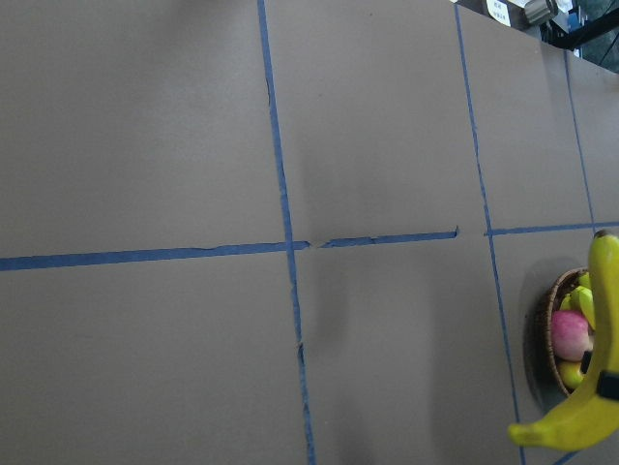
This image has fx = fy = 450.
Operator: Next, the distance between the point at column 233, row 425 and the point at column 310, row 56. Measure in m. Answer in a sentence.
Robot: The direct distance between the point at column 233, row 425 and the point at column 310, row 56 works out to 0.432 meters.
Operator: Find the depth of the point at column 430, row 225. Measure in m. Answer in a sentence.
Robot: The estimated depth of the point at column 430, row 225 from the camera is 0.650 meters.
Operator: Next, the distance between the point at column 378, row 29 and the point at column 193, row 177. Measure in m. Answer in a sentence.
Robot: The vector from the point at column 378, row 29 to the point at column 193, row 177 has a length of 0.378 meters.
